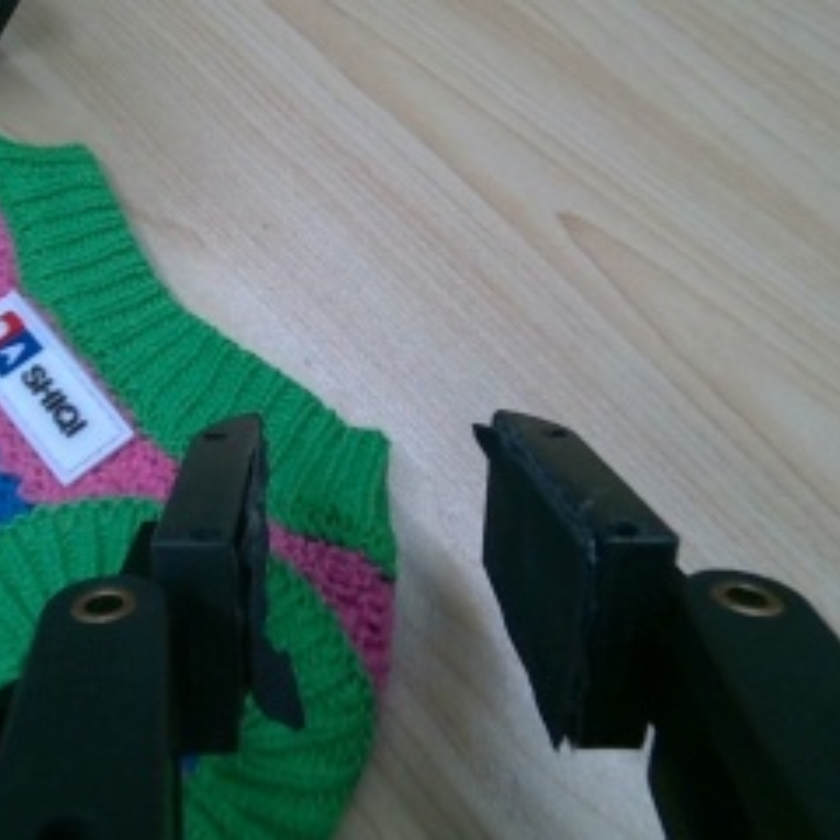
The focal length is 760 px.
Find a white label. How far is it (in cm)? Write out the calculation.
Pixel: (54, 404)
Edges: (9, 411), (75, 359)
Apparent size = √((75 - 9)² + (411 - 359)²) = 84 px
Actual size ≈ 1.4 cm
Distance = focal length · actual size / apparent size = 760 · 1.4 / 84 = 12.7 cm
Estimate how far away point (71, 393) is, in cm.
13.2
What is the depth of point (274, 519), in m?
0.104
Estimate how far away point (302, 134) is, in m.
0.171
